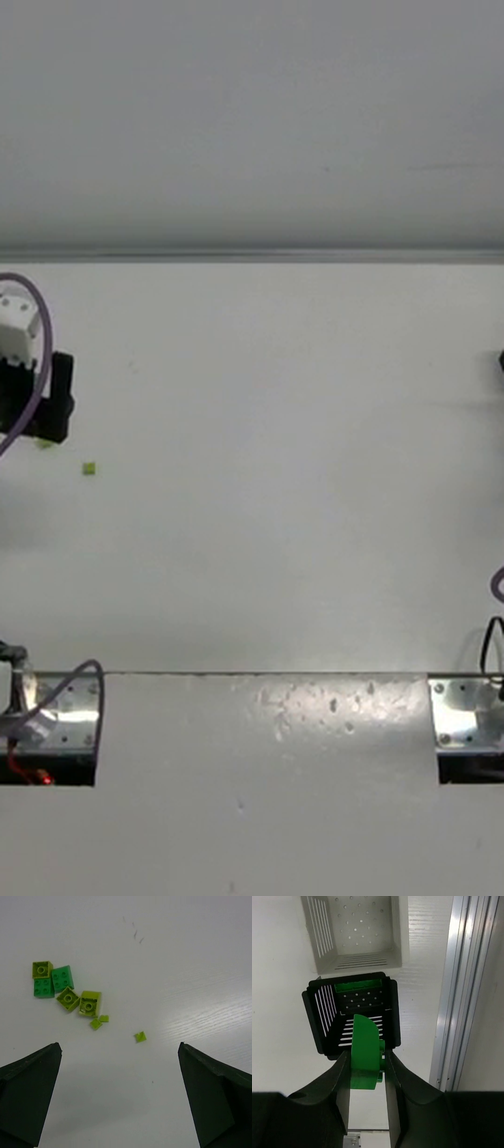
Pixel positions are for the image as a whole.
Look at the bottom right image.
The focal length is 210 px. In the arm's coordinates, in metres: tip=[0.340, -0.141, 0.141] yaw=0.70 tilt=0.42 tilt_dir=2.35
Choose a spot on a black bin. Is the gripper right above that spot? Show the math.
Black bin: at (316, 1019)
Going straight down, the gripper lands at: (368, 1054)
Offset right in the picture ≈ -0.053 m
Offset up in the picture ≈ 0.001 m
Picture right, in the arm's axes = (cos(yaw), sin(yaw)) = (cos(0.70), sin(0.70)) = (0.765, 0.644)
Picture up, in the arm's axes = (-sin(yaw), cos(yaw)) = (-0.644, 0.765)
Move = offset right × picture right + offset up × picture up = -0.053 × (0.765, 0.644) + 0.001 × (-0.644, 0.765) = (-0.041, -0.033) m
New position = tip + move = (0.340, -0.141) + (-0.041, -0.033) = (0.299, -0.174) m
Length of the move = √((-0.041)² + (-0.033)²) = 0.053 m
Lined up (within 0.02 m)? 0.053 ≥ 0.02, so no
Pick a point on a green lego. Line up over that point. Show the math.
Green lego: at (363, 1043)
Going straight down, the gripper lands at: (368, 1054)
Offset right in the picture ≈ -0.003 m
Offset up in the picture ≈ 0.010 m
Picture right, in the arm's axes = (cos(yaw), sin(yaw)) = (cos(0.70), sin(0.70)) = (0.765, 0.644)
Picture up, in the arm's axes = (-sin(yaw), cos(yaw)) = (-0.644, 0.765)
Move = offset right × picture right + offset up × picture up = -0.003 × (0.765, 0.644) + 0.010 × (-0.644, 0.765) = (-0.009, 0.006) m
New position = tip + move = (0.340, -0.141) + (-0.009, 0.006) = (0.331, -0.135) m
Length of the move = √((-0.009)² + 0.006²) = 0.011 m
Already lined up (within 0.02 m)? 0.011 < 0.02, so yes
